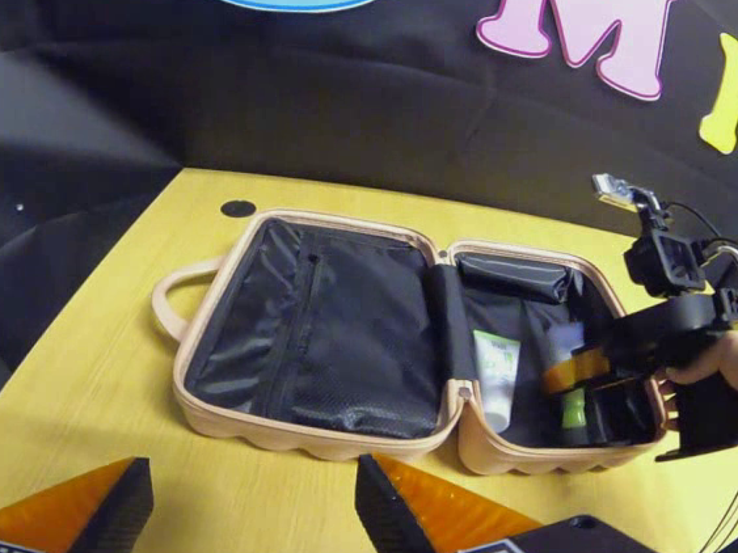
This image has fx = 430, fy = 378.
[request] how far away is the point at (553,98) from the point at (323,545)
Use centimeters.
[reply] 69.1 cm
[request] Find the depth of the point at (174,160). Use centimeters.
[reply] 65.8 cm
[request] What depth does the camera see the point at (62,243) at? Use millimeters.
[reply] 576 mm
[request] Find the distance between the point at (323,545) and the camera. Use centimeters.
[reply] 25.5 cm
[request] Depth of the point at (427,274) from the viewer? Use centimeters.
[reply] 48.1 cm
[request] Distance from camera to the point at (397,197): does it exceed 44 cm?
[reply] yep
